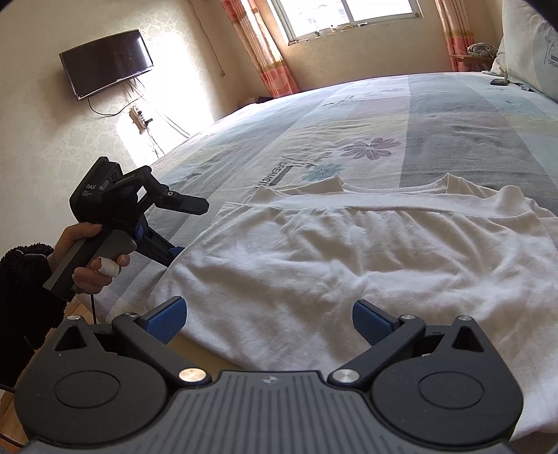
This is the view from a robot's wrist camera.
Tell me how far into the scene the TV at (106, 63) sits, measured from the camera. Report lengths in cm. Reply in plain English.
Roughly 123.8 cm from the viewpoint.
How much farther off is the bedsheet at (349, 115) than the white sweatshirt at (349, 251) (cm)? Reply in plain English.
It's 38.9 cm deeper.
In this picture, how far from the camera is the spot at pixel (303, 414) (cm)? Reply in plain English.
4.5 cm, roughly.
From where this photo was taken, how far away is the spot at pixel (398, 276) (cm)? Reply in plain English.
The depth is 18.6 cm.
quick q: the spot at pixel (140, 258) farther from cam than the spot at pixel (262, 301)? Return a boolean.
True
